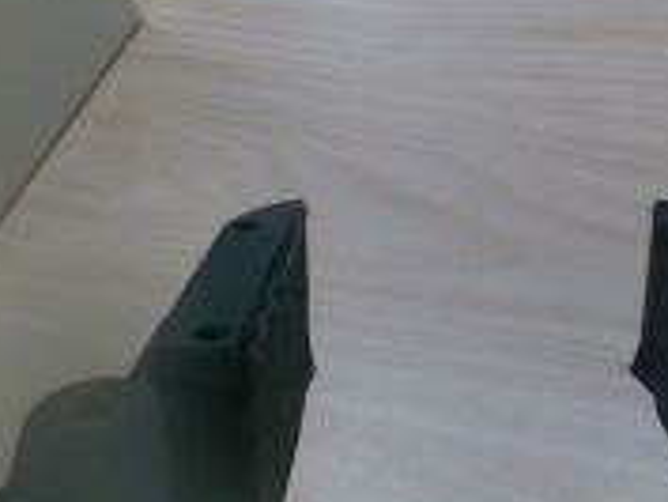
Between pixel 190,209 and pixel 235,39, the one that lies farther from the camera is pixel 235,39.
Seen from the camera, pixel 477,50 lies at a depth of 0.253 metres.
Pixel 575,300 sits 0.199 metres from the camera.
Out of pixel 556,258 and pixel 54,133, the one further from the camera is pixel 54,133.
